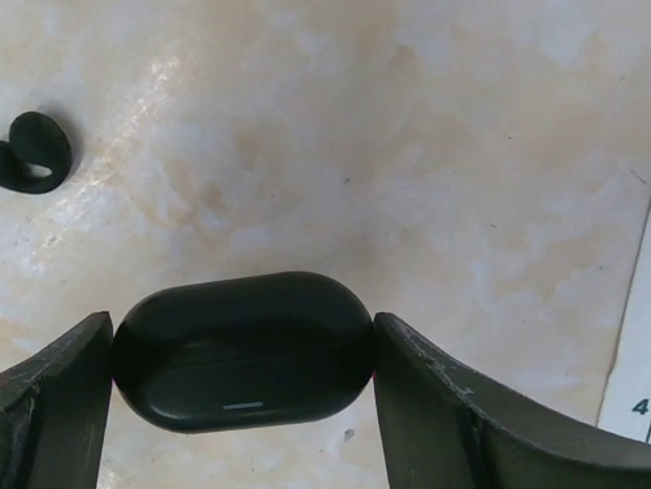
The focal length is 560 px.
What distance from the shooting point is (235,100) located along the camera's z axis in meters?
0.17

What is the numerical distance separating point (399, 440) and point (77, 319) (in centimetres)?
11.9

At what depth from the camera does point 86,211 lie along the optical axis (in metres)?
0.17

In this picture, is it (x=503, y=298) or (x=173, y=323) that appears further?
(x=503, y=298)

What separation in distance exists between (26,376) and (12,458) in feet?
0.07

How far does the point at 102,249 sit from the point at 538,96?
143 millimetres

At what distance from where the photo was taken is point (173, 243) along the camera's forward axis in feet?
0.58

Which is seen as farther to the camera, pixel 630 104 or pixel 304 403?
pixel 630 104

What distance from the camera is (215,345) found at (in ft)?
0.41

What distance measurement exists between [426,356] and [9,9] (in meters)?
0.15

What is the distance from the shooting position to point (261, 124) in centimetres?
16.9

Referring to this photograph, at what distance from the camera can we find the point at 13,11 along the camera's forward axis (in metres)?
0.15

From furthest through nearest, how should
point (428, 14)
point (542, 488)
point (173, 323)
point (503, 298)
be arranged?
1. point (503, 298)
2. point (428, 14)
3. point (173, 323)
4. point (542, 488)

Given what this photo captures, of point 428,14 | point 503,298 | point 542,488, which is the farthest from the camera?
point 503,298

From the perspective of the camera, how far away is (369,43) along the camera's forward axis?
0.541 ft

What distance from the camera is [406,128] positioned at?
0.571 ft

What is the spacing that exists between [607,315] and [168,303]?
0.15 m

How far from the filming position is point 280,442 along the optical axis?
205 mm

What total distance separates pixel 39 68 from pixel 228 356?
0.339 feet

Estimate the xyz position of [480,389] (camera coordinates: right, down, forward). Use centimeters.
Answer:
(2.5, 2.4, 9.7)

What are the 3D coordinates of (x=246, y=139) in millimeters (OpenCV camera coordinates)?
(-24, -32, 170)

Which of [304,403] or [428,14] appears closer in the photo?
[304,403]

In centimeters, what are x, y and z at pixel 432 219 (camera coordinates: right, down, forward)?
(3.3, -0.8, 18.4)
